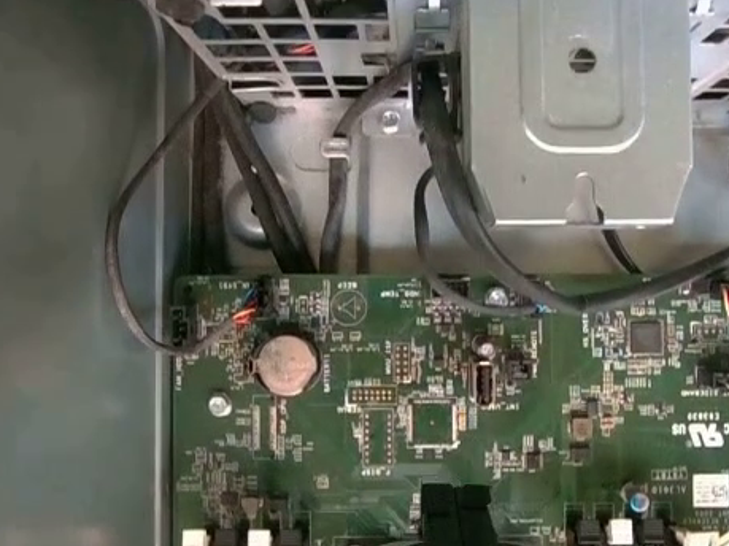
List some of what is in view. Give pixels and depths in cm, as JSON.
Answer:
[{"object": "board", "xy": [439, 388], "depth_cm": 21.4}]

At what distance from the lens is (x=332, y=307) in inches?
8.58

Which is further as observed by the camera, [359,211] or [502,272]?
[359,211]

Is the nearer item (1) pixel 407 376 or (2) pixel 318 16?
(2) pixel 318 16

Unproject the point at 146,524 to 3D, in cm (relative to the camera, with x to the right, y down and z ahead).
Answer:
(-6.9, 8.0, 20.7)

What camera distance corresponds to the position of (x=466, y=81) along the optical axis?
0.139 metres

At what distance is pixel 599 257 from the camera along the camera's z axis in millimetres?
222

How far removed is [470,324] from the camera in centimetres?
21.4

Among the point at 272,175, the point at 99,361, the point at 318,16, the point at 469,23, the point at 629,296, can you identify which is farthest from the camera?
the point at 272,175

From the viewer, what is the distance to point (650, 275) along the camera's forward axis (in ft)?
0.690

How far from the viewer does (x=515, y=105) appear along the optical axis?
133 millimetres

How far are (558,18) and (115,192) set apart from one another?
12.9 cm

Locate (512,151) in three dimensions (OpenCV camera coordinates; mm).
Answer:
(32, -26, 133)

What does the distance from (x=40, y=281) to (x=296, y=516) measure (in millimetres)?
117

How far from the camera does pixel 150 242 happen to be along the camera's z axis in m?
0.208

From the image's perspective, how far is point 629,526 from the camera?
0.191 m

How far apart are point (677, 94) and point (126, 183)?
15.1 cm
